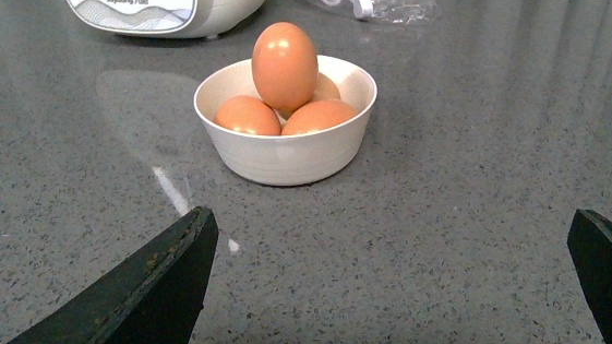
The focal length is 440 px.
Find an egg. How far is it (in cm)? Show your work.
Location: (285, 57)
Endpoints: (285, 22), (285, 111)
Size in the image = 111 - 22 = 89 px
Physical size ≈ 5.6 cm
Distance = focal length * physical size / size in the image = 440 * 5.6 / 89 = 27.7 cm
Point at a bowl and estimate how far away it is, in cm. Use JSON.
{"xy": [299, 158], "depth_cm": 25.2}
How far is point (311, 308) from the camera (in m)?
0.200
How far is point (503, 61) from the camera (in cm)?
45.4
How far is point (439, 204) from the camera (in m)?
0.261
